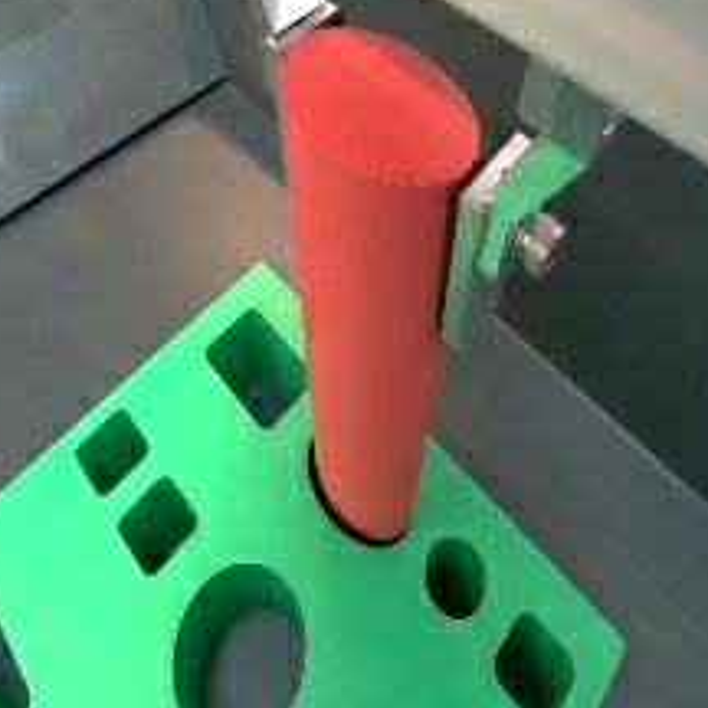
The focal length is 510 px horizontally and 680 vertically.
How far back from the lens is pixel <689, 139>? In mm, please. 65 mm
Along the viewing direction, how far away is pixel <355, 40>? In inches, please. 5.1 in
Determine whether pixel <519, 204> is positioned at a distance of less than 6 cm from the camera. no
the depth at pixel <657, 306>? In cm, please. 27.3 cm
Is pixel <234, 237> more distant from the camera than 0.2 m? yes
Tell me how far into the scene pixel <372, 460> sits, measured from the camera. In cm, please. 17.0 cm
